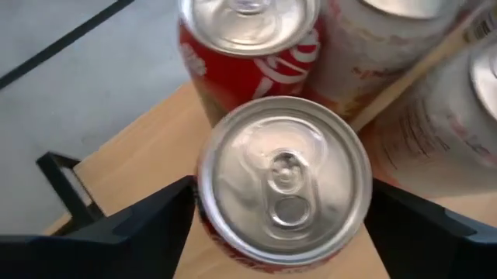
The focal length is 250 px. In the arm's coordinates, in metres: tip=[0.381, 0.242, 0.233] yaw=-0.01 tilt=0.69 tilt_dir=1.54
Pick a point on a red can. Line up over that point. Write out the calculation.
Red can: pixel (283, 182)
Going straight down, the gripper lands at: (273, 185)
Gap right in the image: about 0.000 m
Gap up in the image: about -0.004 m
Image right, in the arm's axes = (cos(yaw), sin(yaw)) = (cos(-0.01), sin(-0.01)) = (1.000, -0.010)
Image up, in the arm's axes = (-sin(yaw), cos(yaw)) = (0.010, 1.000)
Move = gap right * image right + gap up * image up = 0.000 * (1.000, -0.010) + (-0.004) * (0.010, 1.000) = (0.000, -0.004) m
Target = tip + move = (0.381, 0.242) + (0.000, -0.004) = (0.381, 0.238) m
Length of the move = sqrt(0.000^2 + (-0.004)^2) = 0.004 m
Lined up already (within 0.02 m)? 0.004 < 0.02, so yes
